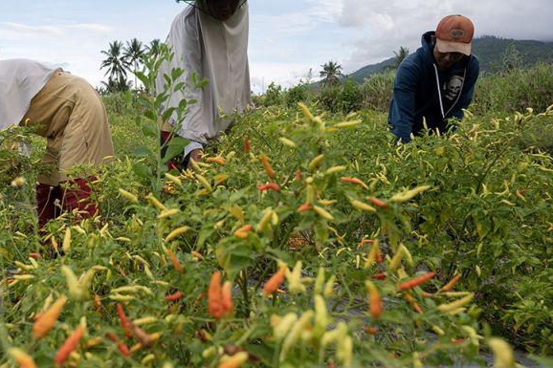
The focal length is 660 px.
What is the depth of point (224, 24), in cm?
343.7
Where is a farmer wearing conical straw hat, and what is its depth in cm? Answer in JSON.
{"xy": [210, 52], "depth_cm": 346.7}
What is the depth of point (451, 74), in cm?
372.7
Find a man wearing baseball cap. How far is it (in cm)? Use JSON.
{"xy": [435, 79], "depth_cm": 372.7}
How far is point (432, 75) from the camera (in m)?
3.734
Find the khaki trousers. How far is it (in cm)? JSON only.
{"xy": [69, 126], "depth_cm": 364.2}
